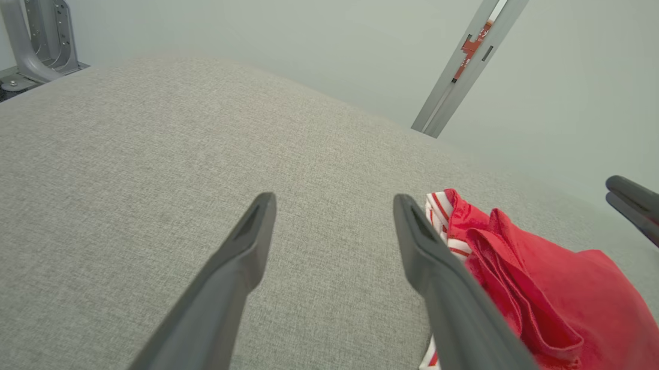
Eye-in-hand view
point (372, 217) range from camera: 10 in.
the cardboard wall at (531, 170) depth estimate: No cardboard wall in view.
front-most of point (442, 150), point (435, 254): Point (435, 254).
